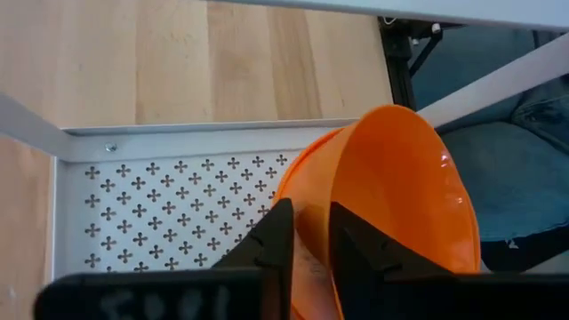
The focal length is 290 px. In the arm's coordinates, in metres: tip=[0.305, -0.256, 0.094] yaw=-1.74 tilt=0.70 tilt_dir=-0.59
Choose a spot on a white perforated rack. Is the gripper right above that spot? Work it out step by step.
White perforated rack: pixel (160, 192)
Spot straight below the gripper: (263, 226)
Gap right in the picture: about -0.062 m
Gap up in the picture: about 0.019 m
Picture right, in the arm's axes = (cos(yaw), sin(yaw)) = (cos(-1.74), sin(-1.74)) = (-0.168, -0.986)
Picture up, in the arm's axes = (-sin(yaw), cos(yaw)) = (0.986, -0.168)
Move = gap right * picture right + gap up * picture up = -0.062 * (-0.168, -0.986) + 0.019 * (0.986, -0.168) = (0.029, 0.058) m
New position = tip + move = (0.305, -0.256) + (0.029, 0.058) = (0.334, -0.198) m
Length of the move = sqrt(0.029^2 + 0.058^2) = 0.065 m
Lined up (within 0.02 m)? 0.065 >= 0.02, so no
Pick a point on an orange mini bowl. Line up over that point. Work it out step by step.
Orange mini bowl: pixel (401, 204)
Spot straight below the gripper: (263, 226)
Gap right in the picture: about 0.065 m
Gap up in the picture: about 0.009 m
Picture right, in the arm's axes = (cos(yaw), sin(yaw)) = (cos(-1.74), sin(-1.74)) = (-0.168, -0.986)
Picture up, in the arm's axes = (-sin(yaw), cos(yaw)) = (0.986, -0.168)
Move = gap right * picture right + gap up * picture up = 0.065 * (-0.168, -0.986) + 0.009 * (0.986, -0.168) = (-0.002, -0.066) m
New position = tip + move = (0.305, -0.256) + (-0.002, -0.066) = (0.303, -0.322) m
Length of the move = sqrt((-0.002)^2 + (-0.066)^2) = 0.066 m
Lined up to begin with (within 0.02 m)? 0.066 >= 0.02, so no
